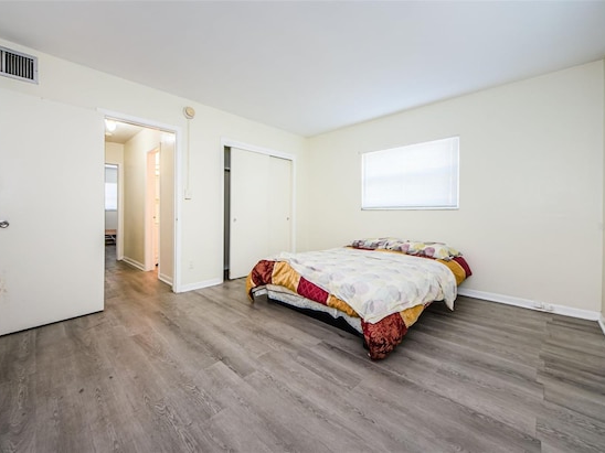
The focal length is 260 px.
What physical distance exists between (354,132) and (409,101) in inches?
41.6

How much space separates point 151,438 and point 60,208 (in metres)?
2.25

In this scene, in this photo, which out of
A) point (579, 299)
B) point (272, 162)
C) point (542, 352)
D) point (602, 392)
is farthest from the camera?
point (272, 162)

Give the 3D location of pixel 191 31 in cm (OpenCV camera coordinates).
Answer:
(-94, -164, 208)

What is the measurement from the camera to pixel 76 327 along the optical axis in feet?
7.05

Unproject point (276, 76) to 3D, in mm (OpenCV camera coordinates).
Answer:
(-308, -1674, 2840)

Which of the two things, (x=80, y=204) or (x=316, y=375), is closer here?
(x=316, y=375)

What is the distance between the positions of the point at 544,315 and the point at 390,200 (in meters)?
2.16

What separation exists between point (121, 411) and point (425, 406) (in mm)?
1611

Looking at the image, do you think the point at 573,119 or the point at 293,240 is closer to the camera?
the point at 573,119

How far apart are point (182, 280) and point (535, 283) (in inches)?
163

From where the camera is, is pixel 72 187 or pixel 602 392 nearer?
pixel 602 392

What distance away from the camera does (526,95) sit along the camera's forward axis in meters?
3.05

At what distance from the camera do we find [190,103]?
3.32 m

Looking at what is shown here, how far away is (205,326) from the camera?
2.29m

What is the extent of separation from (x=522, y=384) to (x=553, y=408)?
0.64ft

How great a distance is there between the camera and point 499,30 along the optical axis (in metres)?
2.23

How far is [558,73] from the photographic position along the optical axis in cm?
289

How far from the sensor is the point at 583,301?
2.79 meters

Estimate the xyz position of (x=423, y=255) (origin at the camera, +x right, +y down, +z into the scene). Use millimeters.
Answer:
(1436, 347, 3221)

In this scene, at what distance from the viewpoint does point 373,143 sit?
4228 millimetres

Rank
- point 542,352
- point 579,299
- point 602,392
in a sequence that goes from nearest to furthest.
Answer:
point 602,392 → point 542,352 → point 579,299

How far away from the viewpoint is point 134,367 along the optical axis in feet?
5.36
